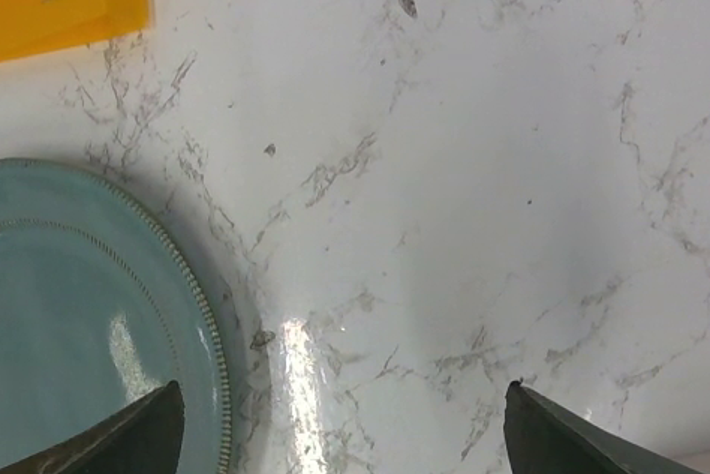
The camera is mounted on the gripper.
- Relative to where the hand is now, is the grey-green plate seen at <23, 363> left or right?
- Looks like left.
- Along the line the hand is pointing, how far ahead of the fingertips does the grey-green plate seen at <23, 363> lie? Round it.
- Approximately 0.09 m.
